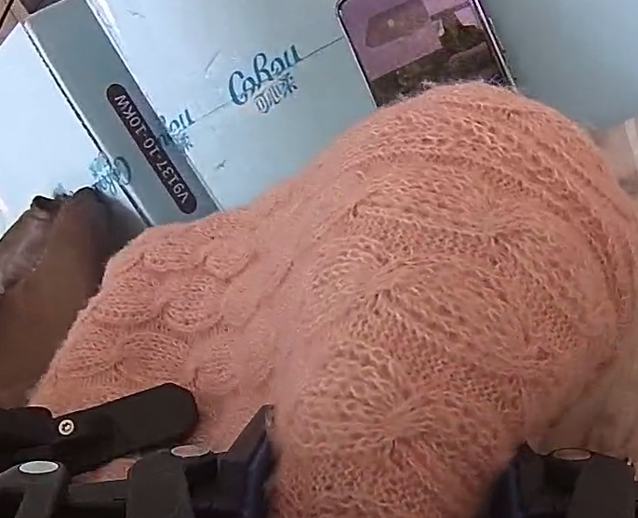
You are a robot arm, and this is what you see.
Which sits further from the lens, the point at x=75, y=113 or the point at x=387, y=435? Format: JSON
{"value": "point at x=75, y=113"}
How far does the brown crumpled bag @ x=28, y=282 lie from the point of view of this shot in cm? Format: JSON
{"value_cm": 51.2}
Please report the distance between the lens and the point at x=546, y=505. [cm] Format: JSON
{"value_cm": 9.3}
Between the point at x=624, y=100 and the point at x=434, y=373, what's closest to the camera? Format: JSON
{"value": "point at x=434, y=373"}
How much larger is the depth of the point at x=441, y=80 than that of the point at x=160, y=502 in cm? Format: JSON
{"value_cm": 25.2}
